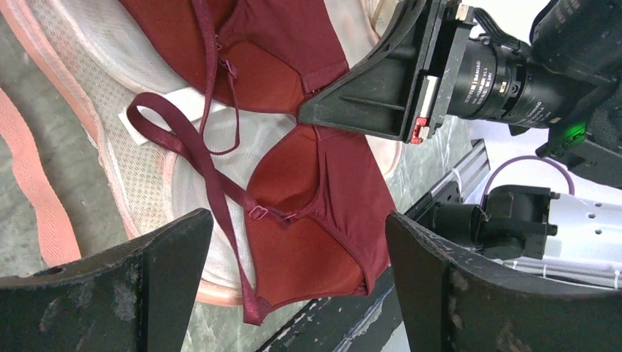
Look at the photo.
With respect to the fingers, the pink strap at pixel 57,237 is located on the left.
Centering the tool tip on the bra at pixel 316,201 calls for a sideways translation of 1.1 centimetres right.
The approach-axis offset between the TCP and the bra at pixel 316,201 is 6.4 centimetres.
